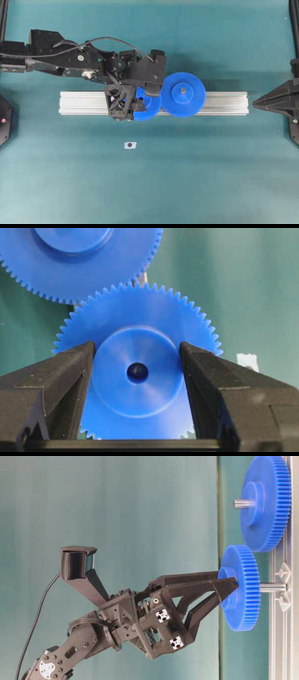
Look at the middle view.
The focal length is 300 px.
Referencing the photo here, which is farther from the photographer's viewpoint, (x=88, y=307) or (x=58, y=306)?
(x=58, y=306)

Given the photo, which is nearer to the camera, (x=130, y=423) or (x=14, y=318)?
(x=130, y=423)

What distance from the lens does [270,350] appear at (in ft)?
0.692

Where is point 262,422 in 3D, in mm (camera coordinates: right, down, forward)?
(30, 21, 75)

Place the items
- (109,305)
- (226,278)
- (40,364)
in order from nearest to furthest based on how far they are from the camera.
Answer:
(40,364), (109,305), (226,278)

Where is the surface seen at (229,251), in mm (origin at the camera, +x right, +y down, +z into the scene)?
(60, -61, 207)

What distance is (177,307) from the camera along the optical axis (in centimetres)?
15.6

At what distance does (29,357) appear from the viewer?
0.231m

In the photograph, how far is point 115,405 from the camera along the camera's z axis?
0.505 ft

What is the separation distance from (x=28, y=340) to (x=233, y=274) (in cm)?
16.1

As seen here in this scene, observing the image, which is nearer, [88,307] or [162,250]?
[88,307]

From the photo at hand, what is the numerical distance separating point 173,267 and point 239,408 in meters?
0.149

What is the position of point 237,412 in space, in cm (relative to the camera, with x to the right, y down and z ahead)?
(2.5, 2.0, 7.9)

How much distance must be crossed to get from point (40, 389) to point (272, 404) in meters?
0.066

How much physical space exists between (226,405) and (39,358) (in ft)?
0.598

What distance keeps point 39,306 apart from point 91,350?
0.102m

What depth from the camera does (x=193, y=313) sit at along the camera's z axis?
6.13 inches

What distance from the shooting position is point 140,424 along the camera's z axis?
0.164 metres

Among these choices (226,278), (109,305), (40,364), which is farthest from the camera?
(226,278)

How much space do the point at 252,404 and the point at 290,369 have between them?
147mm

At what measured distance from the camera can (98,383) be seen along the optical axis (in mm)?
152

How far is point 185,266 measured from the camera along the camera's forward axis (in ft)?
0.694

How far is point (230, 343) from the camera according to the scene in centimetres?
21.6
